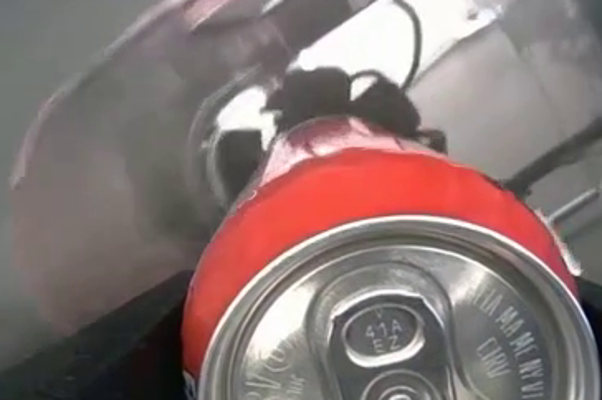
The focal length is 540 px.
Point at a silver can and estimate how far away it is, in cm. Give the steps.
Pixel: (399, 380)
Edges: (207, 355), (596, 355)
Size in the image = 596 − 207 = 389 px
Physical size ≈ 5.0 cm
Distance = focal length × physical size / size in the image = 540 × 5.0 / 389 = 6.9 cm
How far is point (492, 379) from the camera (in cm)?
7.1
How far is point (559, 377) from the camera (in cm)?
7.0
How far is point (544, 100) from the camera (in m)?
0.198
